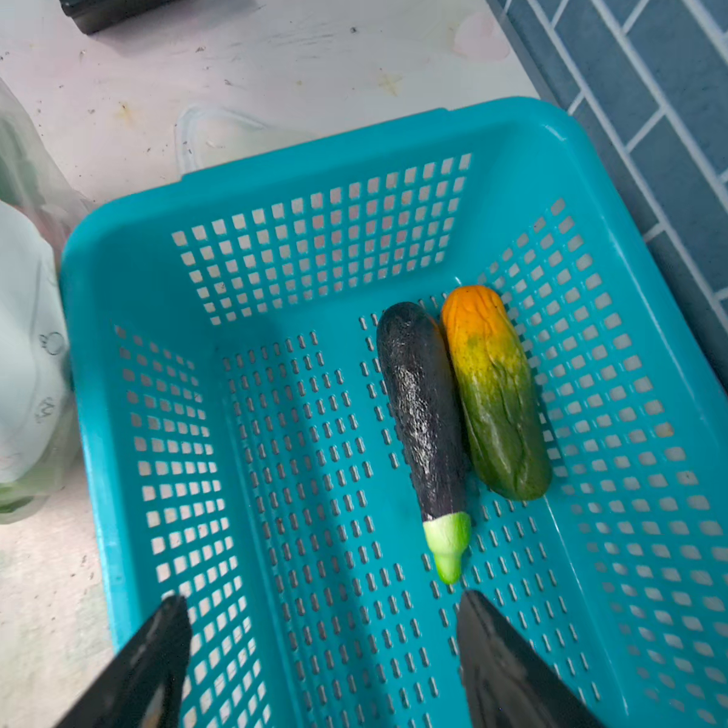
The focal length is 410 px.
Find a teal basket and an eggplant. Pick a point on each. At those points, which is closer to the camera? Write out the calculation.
Teal basket: pixel (290, 163), depth ~ 20.3 cm
Eggplant: pixel (420, 410), depth ~ 24.2 cm
Comparison: 20.3 < 24.2
Closer: teal basket
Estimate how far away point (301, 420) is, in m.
0.275
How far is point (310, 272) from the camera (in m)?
0.262
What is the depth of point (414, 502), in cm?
26.4
